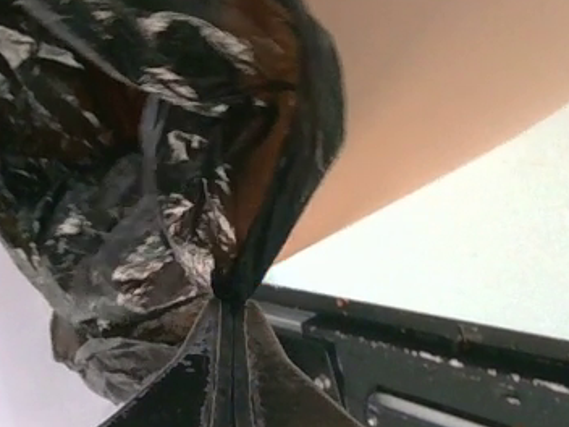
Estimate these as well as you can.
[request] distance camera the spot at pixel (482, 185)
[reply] approx. 41.9 centimeters
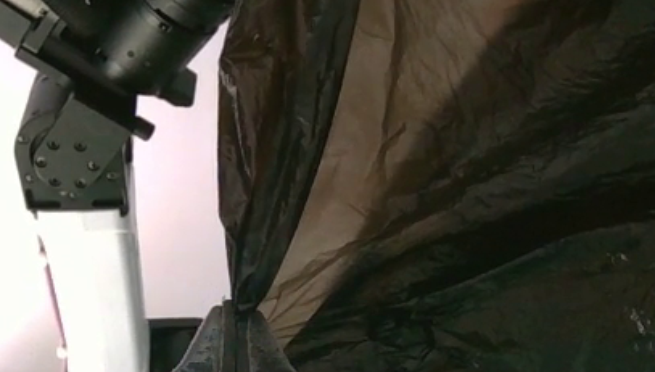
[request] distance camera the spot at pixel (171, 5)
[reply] approx. 32.0 centimeters
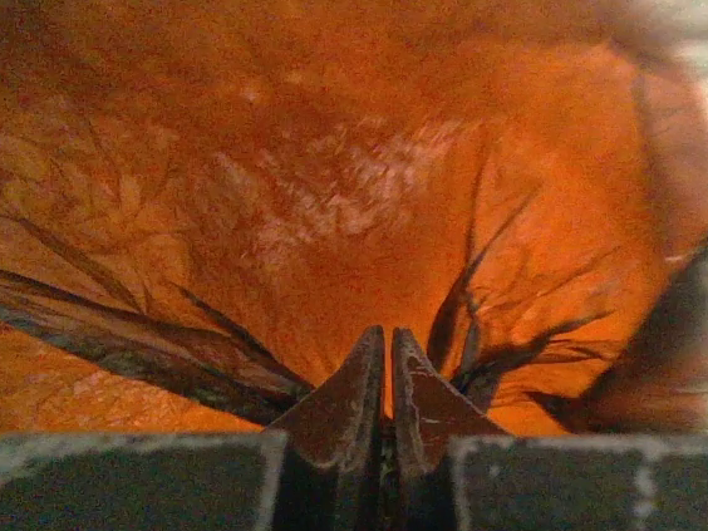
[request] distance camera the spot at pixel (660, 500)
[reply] approx. 3.0 centimeters
